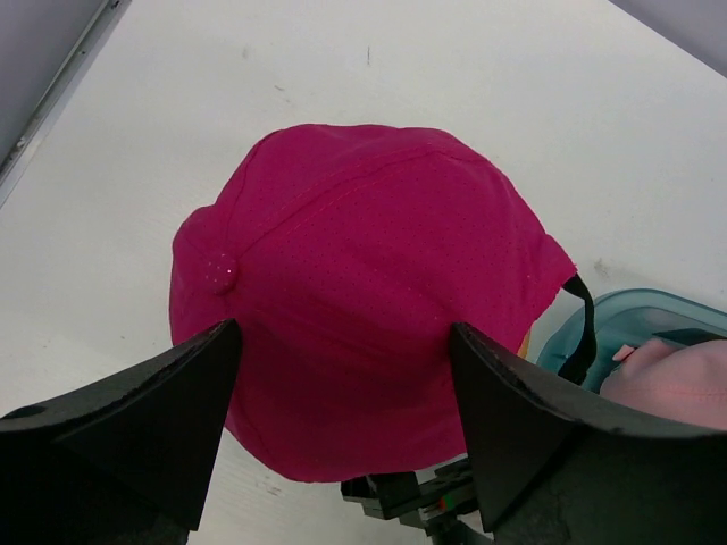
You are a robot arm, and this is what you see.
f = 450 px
Operator: Starting at the camera, which would the arm touch after the longer straight move, the pale pink hat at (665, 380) or the pink cap at (349, 241)?
Robot: The pale pink hat.
Operator: A helper must lay a rope straight from the camera to one object. Which requires the longest rope, the pink cap at (349, 241) or the pale pink hat?
Robot: The pale pink hat.
Operator: If the pink cap at (349, 241) is struck on the side facing away from the pale pink hat, which way does it get knocked from the camera's view, right or left?
Robot: Right.
Operator: Rotate this picture by 180°. Which side is the pink cap at (349, 241) on relative to the pale pink hat, right or left?
Robot: Right.
